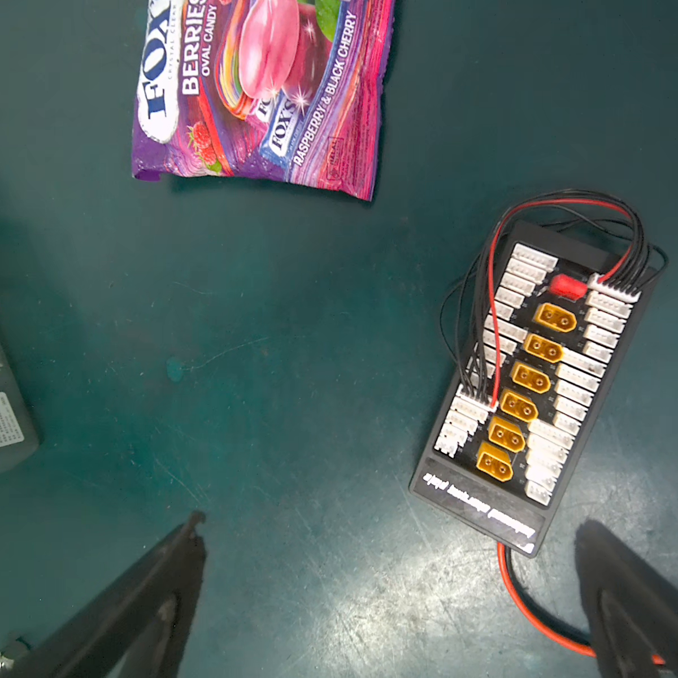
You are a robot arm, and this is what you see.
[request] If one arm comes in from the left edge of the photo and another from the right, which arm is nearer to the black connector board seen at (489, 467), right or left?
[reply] Right
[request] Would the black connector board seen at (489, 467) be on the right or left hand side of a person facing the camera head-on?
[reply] Left
